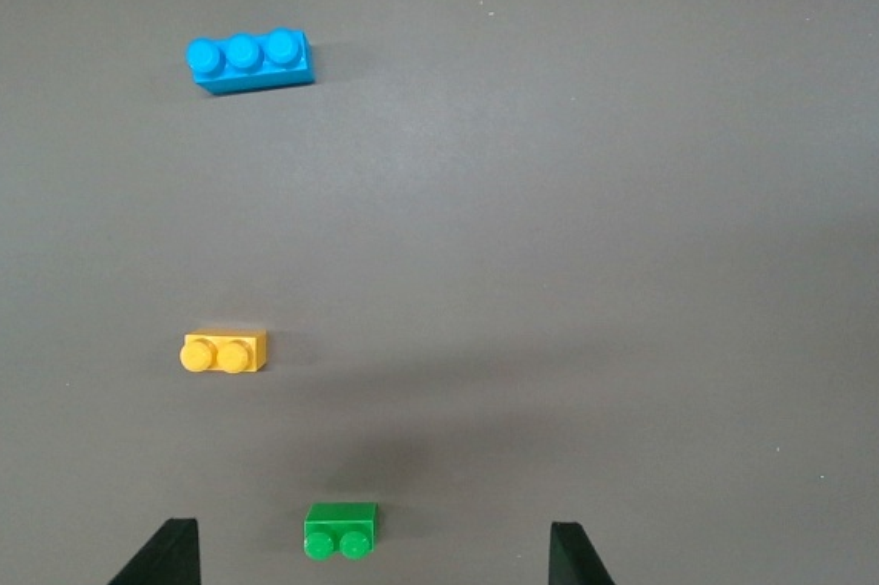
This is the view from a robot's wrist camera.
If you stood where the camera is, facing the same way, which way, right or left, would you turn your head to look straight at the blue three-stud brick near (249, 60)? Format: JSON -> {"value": "left"}
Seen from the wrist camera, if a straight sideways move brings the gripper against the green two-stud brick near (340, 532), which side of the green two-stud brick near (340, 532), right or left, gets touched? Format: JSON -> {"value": "right"}
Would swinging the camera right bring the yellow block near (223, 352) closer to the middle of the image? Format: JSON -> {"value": "no"}
